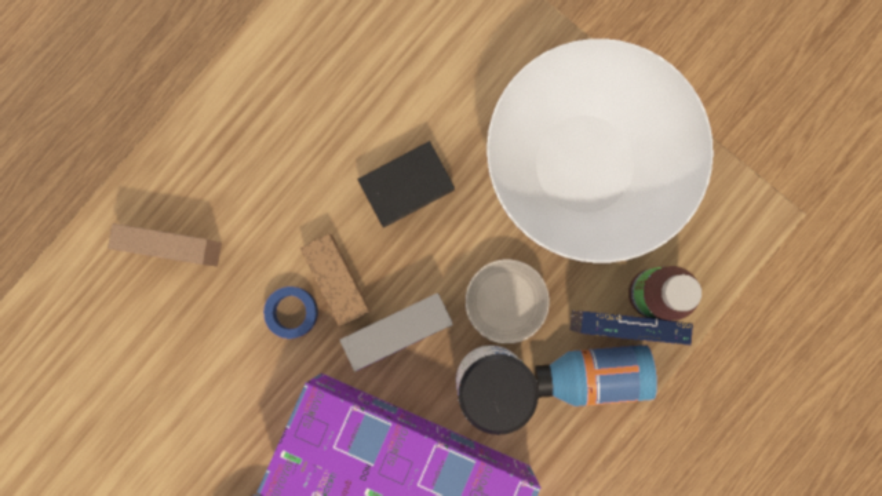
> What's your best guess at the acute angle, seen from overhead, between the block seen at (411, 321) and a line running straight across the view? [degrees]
26 deg
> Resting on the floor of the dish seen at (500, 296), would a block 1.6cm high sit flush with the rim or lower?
Yes
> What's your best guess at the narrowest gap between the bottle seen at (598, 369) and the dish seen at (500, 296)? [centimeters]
2.6cm
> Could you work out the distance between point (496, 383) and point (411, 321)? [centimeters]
11.3cm
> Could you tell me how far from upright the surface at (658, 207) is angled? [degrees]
39 deg
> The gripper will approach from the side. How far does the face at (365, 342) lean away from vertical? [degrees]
90 deg
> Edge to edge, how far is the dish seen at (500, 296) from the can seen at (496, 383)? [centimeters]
0.5cm
